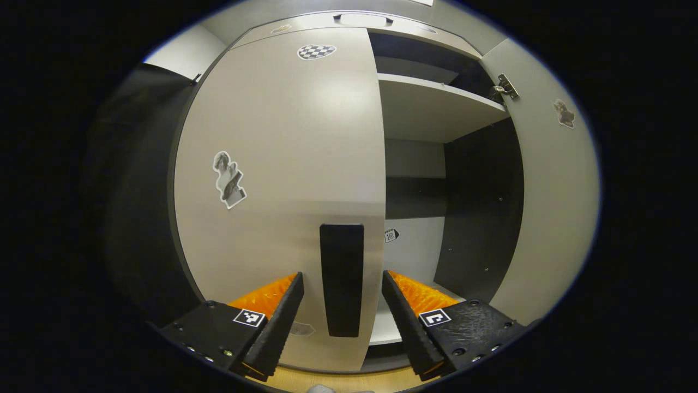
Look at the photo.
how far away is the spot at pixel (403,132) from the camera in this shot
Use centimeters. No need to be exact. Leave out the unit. 34
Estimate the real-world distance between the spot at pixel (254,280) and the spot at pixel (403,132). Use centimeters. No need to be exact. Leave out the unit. 39
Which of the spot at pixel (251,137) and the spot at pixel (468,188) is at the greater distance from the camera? spot at pixel (468,188)
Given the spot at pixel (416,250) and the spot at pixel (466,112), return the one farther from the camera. spot at pixel (416,250)
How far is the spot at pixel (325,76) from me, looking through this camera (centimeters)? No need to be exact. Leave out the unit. 14
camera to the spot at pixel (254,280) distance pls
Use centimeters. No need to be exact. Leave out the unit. 14
